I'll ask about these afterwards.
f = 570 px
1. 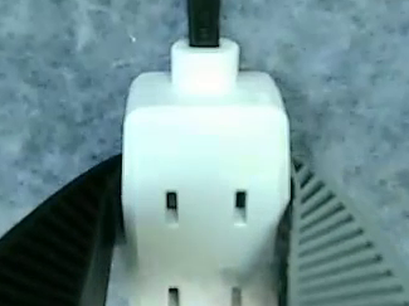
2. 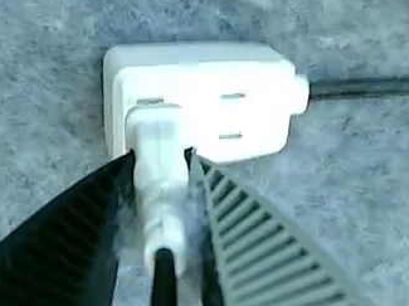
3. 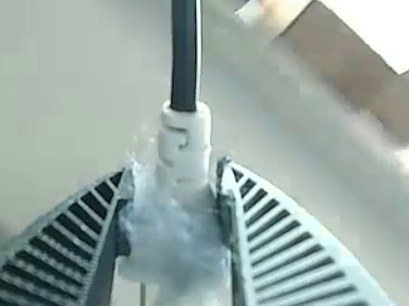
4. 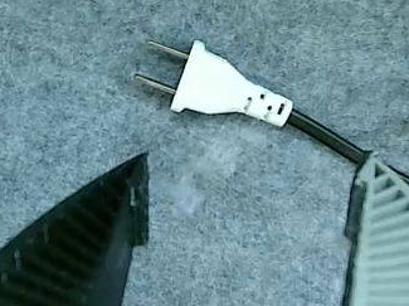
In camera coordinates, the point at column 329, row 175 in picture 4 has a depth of 19.9 cm.
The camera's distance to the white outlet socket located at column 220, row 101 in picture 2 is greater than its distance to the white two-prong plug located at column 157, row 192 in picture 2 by 2.4 cm.
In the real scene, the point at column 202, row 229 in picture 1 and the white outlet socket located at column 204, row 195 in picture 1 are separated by 0.8 cm, point to point.
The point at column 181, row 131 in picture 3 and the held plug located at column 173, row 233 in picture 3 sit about 2.2 cm from each other.
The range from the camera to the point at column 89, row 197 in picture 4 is 11.7 cm.
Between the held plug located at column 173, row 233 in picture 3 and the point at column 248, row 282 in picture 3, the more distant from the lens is the held plug located at column 173, row 233 in picture 3.
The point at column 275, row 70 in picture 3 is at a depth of 40.1 cm.
